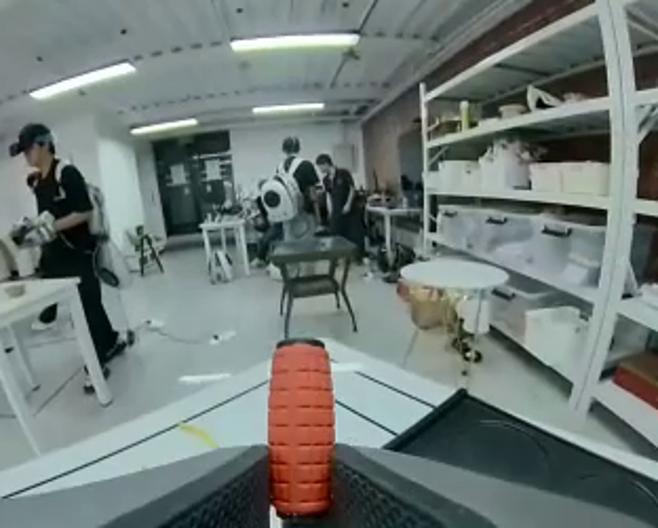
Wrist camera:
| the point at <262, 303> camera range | 308 centimetres |
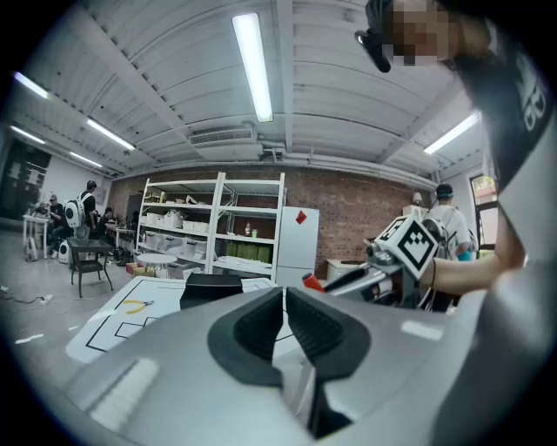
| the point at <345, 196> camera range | 246 centimetres |
